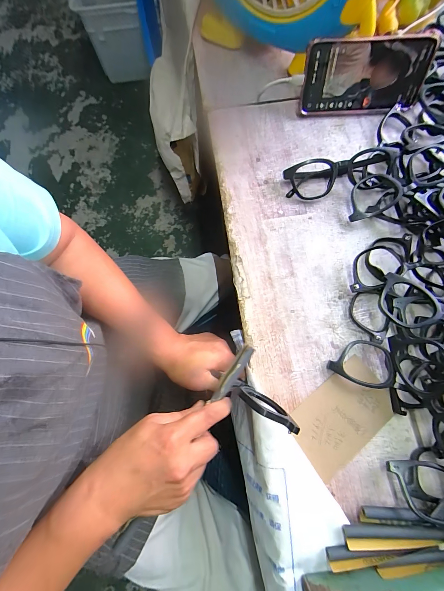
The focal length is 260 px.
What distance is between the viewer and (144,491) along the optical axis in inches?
8.56

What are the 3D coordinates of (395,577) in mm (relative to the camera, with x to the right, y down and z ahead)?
(155, 253, 233)

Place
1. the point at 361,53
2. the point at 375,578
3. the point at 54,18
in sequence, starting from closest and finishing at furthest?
1. the point at 375,578
2. the point at 361,53
3. the point at 54,18

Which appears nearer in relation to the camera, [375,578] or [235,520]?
[375,578]

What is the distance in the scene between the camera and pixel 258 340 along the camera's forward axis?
0.30 meters

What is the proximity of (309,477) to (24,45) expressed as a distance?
7.400ft

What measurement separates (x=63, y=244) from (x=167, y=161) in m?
0.70

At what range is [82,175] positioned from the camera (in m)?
1.21

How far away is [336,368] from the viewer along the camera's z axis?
0.933 ft

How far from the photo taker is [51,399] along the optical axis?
188mm

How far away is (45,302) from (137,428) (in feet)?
0.45

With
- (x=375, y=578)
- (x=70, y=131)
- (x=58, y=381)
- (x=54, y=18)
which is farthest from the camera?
(x=54, y=18)

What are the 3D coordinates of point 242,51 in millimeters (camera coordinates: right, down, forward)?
(33, -392, 418)

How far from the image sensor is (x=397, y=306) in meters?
0.28

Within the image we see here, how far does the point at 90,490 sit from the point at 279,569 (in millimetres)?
197

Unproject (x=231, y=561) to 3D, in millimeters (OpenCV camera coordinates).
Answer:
(15, 410, 400)

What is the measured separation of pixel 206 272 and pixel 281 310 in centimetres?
28.2

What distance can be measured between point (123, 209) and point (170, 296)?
0.84 metres

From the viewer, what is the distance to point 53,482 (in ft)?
0.67

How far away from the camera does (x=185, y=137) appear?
48.0 centimetres

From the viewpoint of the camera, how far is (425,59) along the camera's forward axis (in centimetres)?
34.2

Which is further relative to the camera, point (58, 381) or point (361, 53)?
point (361, 53)

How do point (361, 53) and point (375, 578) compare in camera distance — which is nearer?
point (375, 578)
